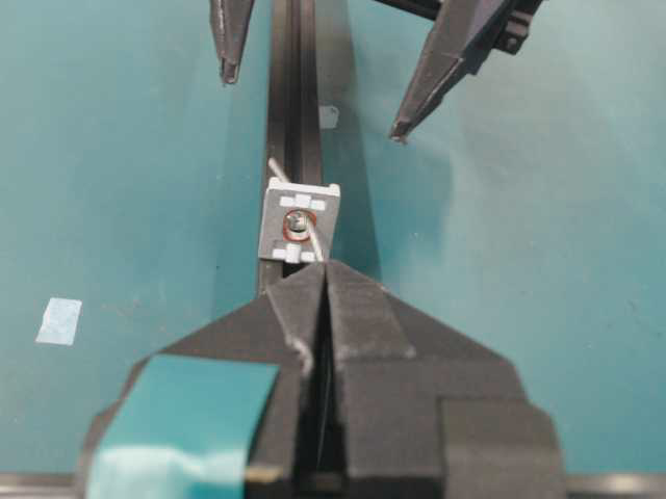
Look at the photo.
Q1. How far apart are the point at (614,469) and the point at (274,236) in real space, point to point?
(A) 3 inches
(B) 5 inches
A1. B

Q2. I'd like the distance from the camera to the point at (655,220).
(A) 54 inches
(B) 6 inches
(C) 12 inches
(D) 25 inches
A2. C

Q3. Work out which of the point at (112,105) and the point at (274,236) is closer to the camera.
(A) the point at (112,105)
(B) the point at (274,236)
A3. B

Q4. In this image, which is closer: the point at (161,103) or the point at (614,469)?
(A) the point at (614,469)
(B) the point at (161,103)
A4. A

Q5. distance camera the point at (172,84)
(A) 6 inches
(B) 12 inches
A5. B

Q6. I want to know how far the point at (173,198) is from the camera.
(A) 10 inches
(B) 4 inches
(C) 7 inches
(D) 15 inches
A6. A

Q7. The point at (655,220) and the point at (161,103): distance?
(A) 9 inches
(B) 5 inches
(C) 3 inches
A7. A

